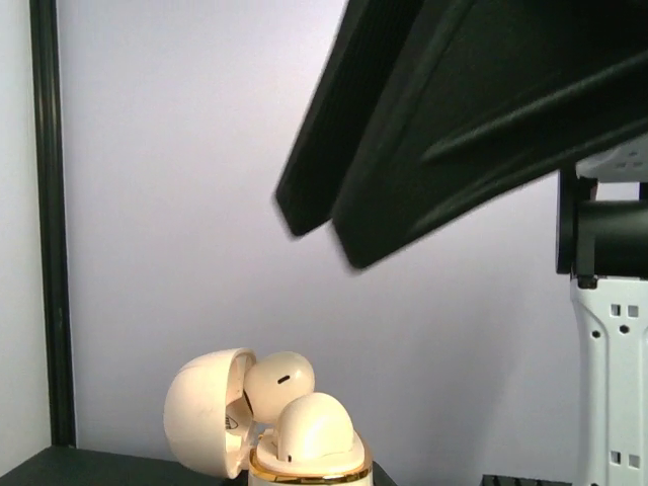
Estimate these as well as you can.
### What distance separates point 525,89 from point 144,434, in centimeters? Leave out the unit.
81.5

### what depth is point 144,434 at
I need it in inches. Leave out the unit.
28.9

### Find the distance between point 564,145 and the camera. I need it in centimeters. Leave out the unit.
9.2

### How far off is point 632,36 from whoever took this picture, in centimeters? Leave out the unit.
8.8

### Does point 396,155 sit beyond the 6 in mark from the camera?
no

